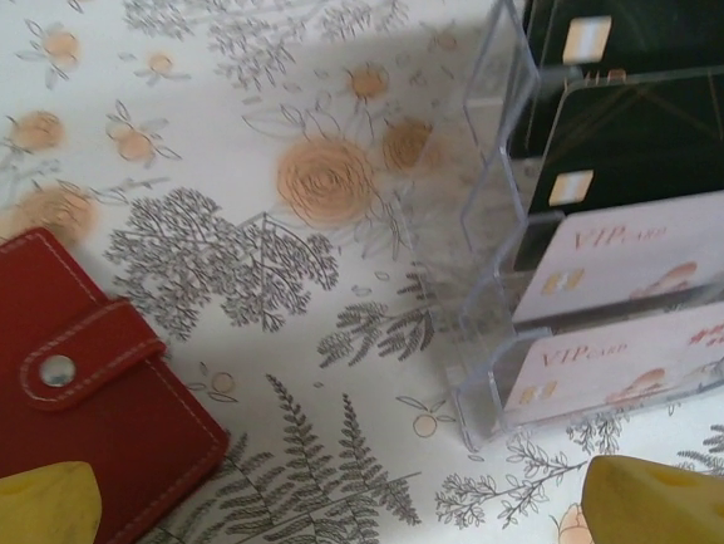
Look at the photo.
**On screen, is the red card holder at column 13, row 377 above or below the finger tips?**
above

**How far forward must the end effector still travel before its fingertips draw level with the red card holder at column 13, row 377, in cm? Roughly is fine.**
5 centimetres

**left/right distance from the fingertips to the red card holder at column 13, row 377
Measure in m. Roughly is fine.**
0.10 metres to the left

